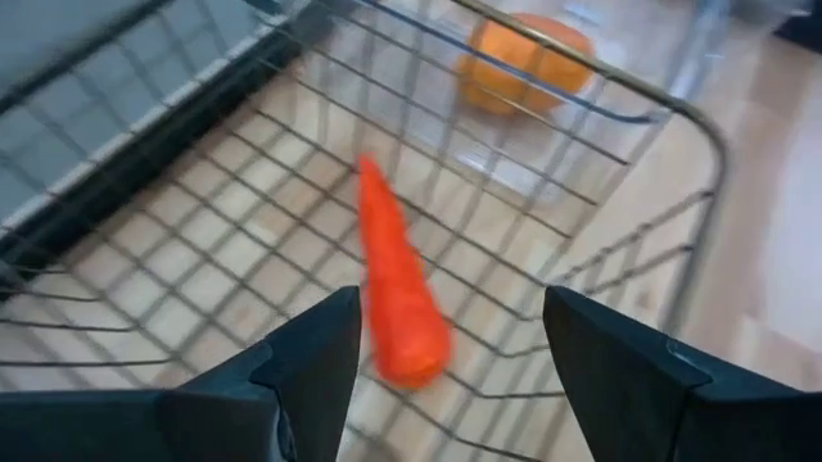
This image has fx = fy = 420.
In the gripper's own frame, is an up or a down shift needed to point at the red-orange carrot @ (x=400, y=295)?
down
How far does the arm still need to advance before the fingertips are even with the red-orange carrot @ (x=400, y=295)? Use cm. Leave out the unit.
8.8
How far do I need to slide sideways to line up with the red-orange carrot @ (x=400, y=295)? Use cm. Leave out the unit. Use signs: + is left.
1.8
